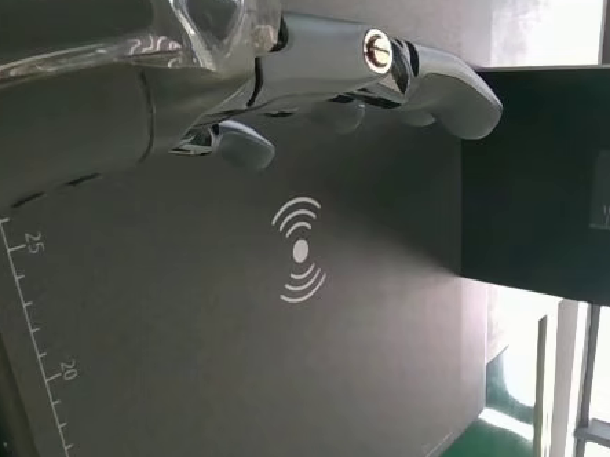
Operator: Q: distance between the platform at (214,350) and the spot at (200,410)?
Robot: Estimated: 31 millimeters.
Operator: Q: distance between the spot at (86,340) and the spot at (95,291)?
Robot: Estimated: 21 millimeters.
Operator: Q: distance between the spot at (603,282) and the spot at (365,219)?
Robot: Estimated: 178 millimeters.
Operator: Q: distance between the spot at (405,171) and the spot at (332,252)?
Robot: Estimated: 91 millimeters.
